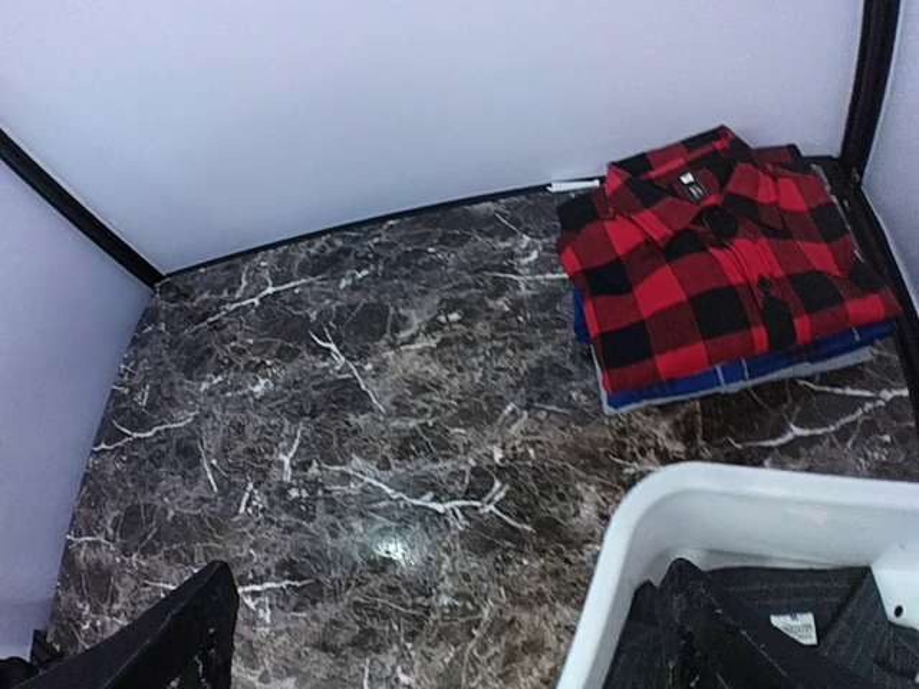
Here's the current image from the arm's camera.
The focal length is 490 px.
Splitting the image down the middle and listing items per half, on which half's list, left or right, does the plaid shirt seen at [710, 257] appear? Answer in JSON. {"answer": "right"}
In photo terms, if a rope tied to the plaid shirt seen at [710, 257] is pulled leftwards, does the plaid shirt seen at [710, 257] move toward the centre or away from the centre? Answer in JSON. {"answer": "toward the centre"}
